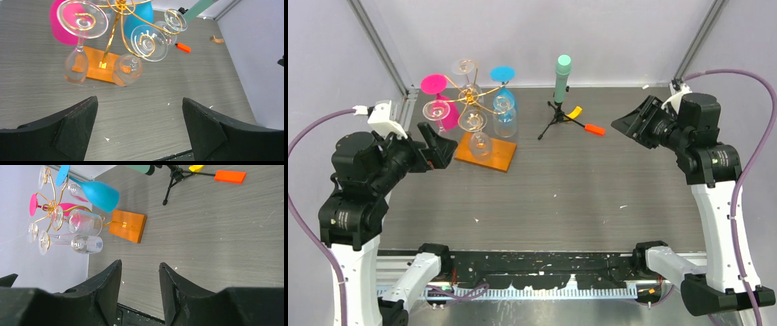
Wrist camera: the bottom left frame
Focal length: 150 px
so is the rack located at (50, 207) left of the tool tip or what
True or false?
true
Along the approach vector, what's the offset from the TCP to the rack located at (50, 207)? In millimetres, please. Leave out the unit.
280
